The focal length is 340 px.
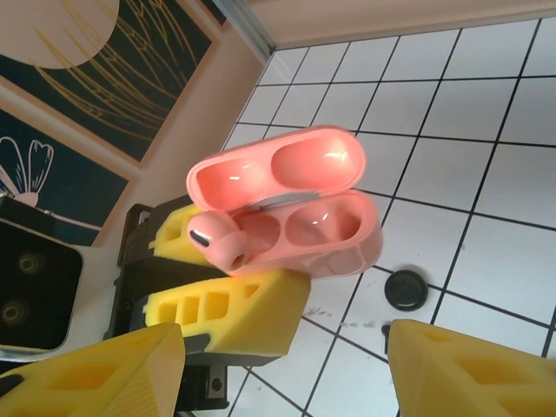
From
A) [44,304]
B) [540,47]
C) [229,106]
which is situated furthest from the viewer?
[229,106]

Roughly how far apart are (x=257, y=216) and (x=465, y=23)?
1.942ft

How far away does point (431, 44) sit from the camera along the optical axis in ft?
1.802

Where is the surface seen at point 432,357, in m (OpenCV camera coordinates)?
(0.031, 0.029, 0.068)

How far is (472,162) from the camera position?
43.5cm

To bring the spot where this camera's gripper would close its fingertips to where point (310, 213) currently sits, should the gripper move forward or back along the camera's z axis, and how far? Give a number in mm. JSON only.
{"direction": "forward", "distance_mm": 19}

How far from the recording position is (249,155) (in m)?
0.111

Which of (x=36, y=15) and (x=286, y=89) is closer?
(x=36, y=15)

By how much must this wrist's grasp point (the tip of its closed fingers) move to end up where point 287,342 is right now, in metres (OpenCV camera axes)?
(0.001, 0.014, 0.033)

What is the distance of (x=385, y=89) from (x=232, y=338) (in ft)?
1.799

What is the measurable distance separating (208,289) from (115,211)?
0.623 meters

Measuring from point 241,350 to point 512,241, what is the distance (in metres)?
0.375

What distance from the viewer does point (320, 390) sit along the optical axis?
0.419 m

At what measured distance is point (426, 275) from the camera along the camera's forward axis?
1.340ft

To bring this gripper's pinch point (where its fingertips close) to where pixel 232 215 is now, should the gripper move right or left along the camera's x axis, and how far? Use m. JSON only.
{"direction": "left", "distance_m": 0.018}

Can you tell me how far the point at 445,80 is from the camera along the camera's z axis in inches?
19.97

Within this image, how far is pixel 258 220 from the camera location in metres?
0.118

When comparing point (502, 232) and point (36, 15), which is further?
point (36, 15)

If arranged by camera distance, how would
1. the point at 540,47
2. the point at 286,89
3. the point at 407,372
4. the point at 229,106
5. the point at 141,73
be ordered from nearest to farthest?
the point at 407,372
the point at 540,47
the point at 141,73
the point at 286,89
the point at 229,106

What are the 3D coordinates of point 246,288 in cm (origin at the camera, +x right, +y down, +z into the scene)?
(-1.1, 2.6, 11.7)

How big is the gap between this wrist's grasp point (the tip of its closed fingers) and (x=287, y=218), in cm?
3.8

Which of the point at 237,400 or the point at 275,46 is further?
the point at 275,46

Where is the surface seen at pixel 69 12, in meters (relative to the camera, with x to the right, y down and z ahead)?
(-0.337, -0.324, 0.551)

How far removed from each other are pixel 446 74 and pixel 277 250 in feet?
1.710

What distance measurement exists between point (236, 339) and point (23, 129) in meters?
0.605

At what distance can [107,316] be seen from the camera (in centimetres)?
14.8

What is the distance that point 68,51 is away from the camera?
560mm
